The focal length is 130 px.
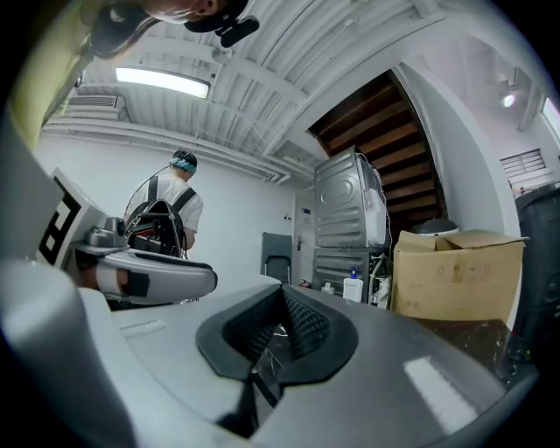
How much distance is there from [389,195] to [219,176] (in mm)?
2798

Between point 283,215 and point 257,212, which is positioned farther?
point 283,215

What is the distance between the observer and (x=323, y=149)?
1.71 metres

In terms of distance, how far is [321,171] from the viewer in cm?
122.4

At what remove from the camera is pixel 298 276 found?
2.68 metres

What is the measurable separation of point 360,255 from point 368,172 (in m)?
0.73

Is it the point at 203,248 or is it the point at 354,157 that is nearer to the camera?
the point at 354,157

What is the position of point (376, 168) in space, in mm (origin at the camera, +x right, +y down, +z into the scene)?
(1271, -711, 1497)

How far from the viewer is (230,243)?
80.30 inches

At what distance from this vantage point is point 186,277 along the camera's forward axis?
82 mm

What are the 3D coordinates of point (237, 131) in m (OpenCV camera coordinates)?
(-0.719, -1.432, 1.824)

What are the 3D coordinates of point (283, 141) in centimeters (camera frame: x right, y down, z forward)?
(0.8, -115.8, 174.9)

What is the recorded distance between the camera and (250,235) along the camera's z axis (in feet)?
7.41

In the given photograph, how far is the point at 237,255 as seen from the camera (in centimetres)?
206.2

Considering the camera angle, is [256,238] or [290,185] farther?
[290,185]

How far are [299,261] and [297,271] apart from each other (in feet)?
0.75

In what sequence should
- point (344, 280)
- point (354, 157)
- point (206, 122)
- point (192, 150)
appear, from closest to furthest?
1. point (344, 280)
2. point (354, 157)
3. point (206, 122)
4. point (192, 150)

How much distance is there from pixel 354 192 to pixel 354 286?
69.0 centimetres

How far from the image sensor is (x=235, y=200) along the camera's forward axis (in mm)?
2214

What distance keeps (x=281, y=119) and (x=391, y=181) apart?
177.6 cm

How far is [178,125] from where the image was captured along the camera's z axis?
1524 mm

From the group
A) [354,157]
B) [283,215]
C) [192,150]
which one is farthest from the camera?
[283,215]

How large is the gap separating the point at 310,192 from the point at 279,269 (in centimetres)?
208.1
